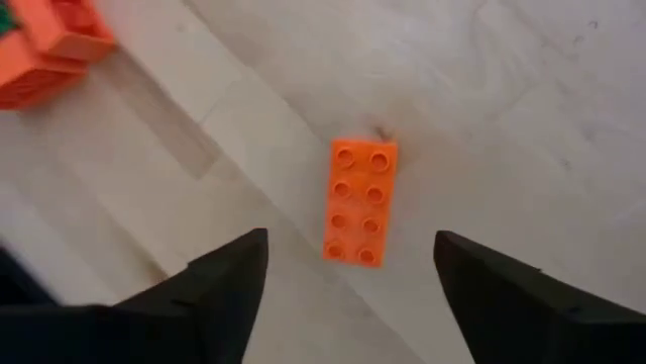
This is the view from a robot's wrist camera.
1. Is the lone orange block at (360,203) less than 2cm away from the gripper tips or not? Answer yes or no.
no
